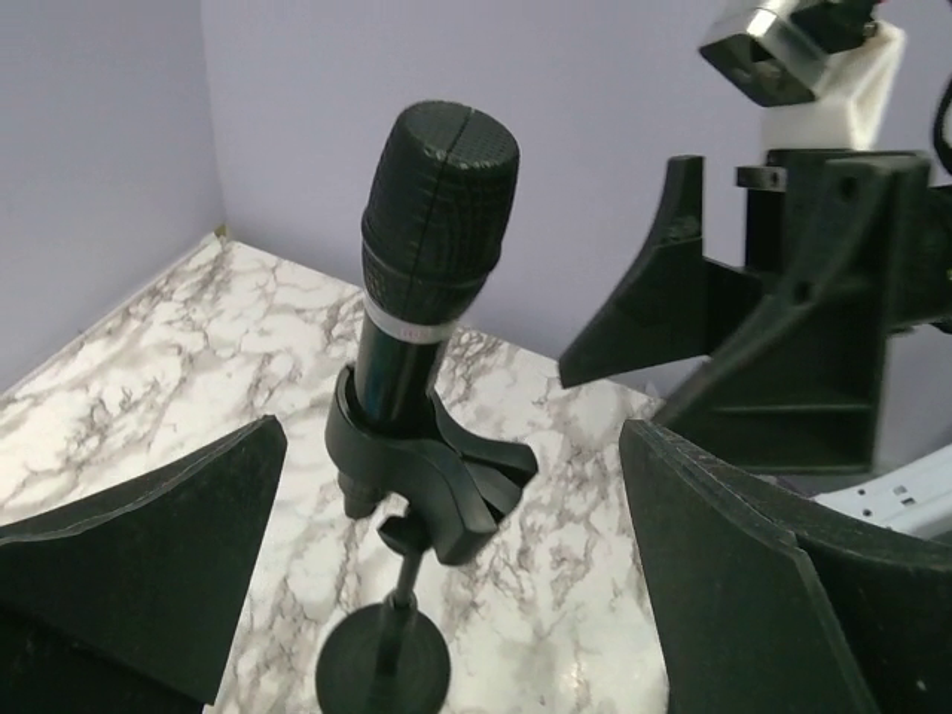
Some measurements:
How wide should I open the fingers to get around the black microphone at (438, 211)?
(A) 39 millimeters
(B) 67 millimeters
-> A
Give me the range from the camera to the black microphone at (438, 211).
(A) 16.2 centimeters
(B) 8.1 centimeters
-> A
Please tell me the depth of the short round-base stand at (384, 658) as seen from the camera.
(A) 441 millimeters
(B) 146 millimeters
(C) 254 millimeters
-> A
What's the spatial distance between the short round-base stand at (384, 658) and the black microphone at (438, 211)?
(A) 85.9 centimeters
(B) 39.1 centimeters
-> B
